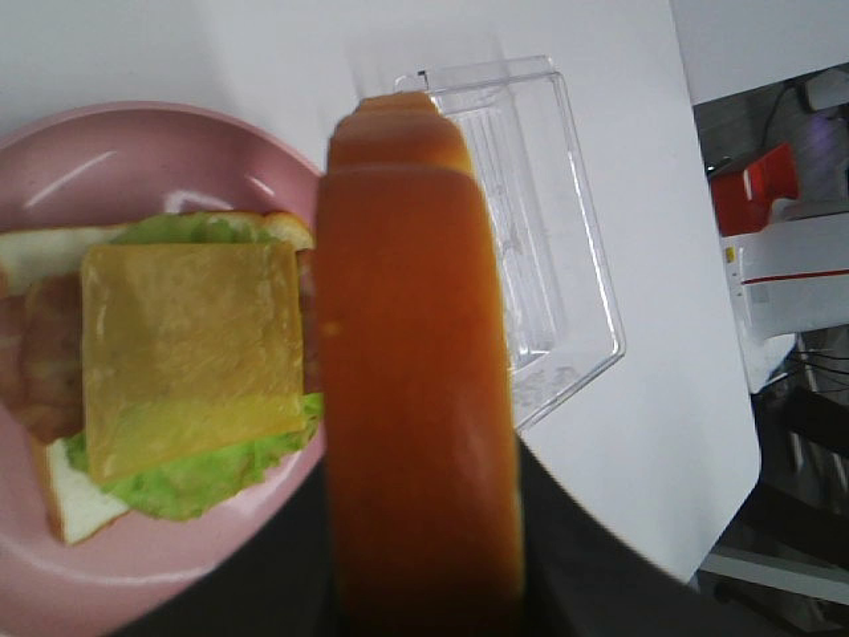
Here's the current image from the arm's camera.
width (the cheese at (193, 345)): 8.3 centimetres
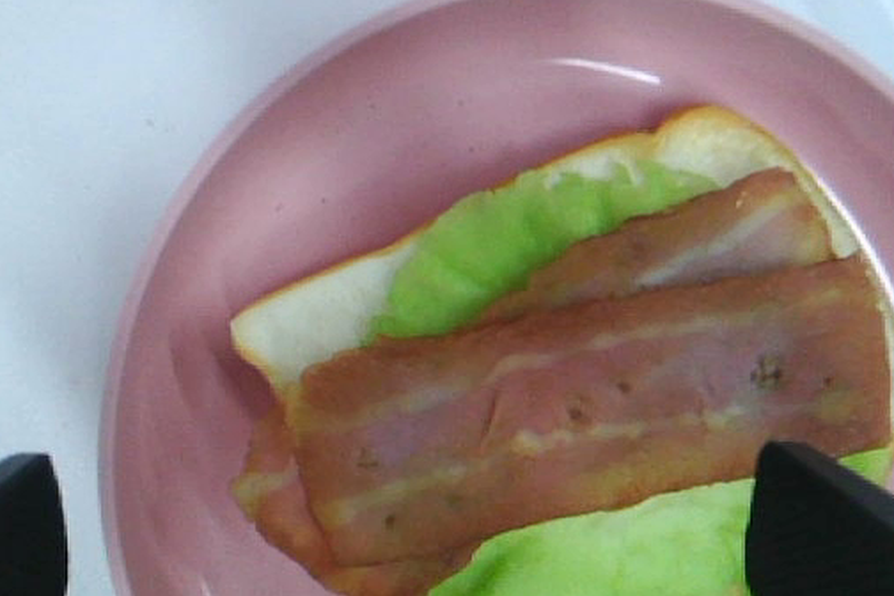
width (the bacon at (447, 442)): 4.3 centimetres
